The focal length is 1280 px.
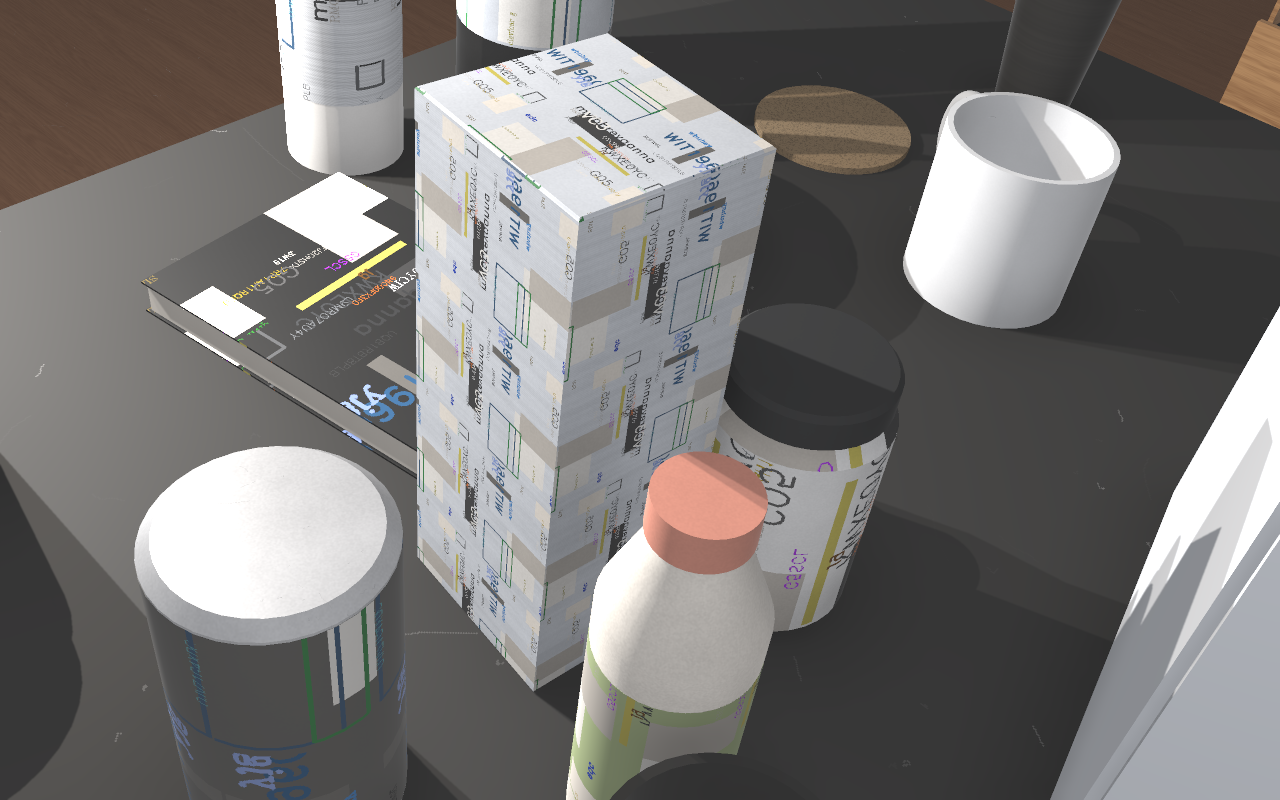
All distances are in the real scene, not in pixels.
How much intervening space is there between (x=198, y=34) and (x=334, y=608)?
1.936 m

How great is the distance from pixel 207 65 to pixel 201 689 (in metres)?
1.831

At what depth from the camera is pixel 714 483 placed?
32.2 cm

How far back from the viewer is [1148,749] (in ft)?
1.046

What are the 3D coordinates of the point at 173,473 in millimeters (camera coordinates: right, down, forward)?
(-180, 28, 496)

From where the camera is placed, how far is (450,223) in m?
0.360

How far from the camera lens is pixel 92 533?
1.542ft

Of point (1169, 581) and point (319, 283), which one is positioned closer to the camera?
point (1169, 581)

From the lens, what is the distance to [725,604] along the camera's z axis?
0.325 metres

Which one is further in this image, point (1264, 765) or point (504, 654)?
point (504, 654)

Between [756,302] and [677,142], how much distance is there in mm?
282

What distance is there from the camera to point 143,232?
1.982ft

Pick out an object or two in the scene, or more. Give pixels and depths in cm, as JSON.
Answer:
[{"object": "jar", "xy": [810, 443], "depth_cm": 40.4}, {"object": "coaster", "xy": [832, 129], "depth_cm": 74.0}]

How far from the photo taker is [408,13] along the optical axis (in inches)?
85.13

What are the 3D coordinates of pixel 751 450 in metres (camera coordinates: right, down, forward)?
(0.036, 0.016, 0.412)

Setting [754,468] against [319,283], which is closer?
[754,468]

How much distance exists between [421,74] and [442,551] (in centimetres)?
37.8

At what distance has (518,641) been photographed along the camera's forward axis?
434 millimetres
